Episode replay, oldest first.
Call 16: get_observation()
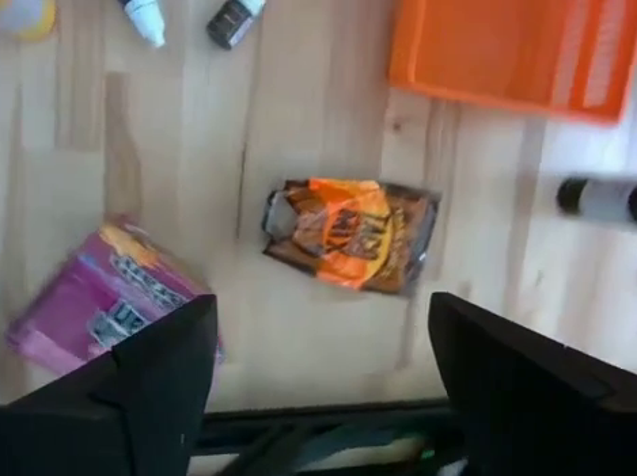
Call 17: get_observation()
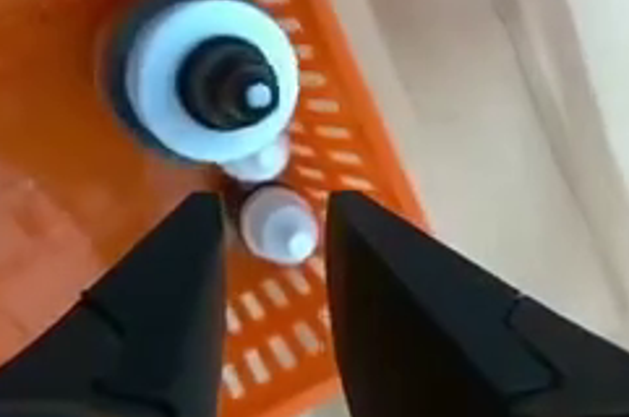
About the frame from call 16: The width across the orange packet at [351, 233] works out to 7.1 cm.
